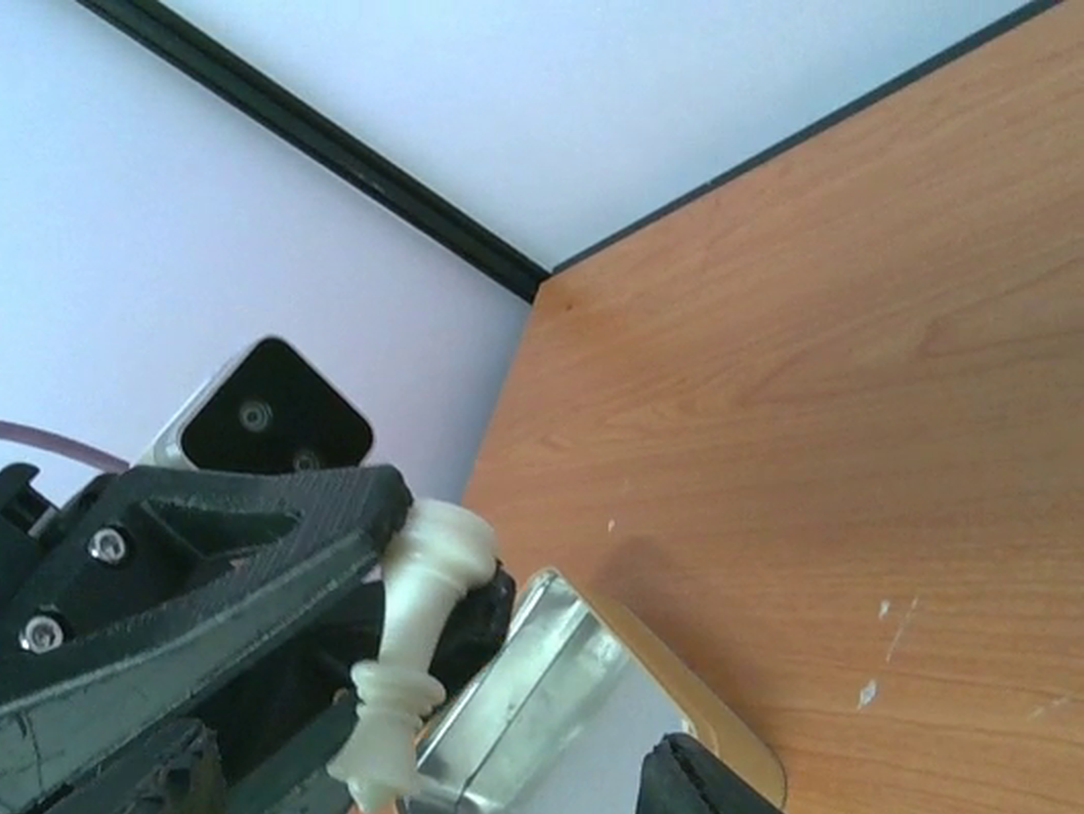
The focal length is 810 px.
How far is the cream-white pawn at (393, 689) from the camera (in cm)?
10.6
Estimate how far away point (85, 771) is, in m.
0.122
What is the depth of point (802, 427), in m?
0.434
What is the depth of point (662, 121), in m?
0.639
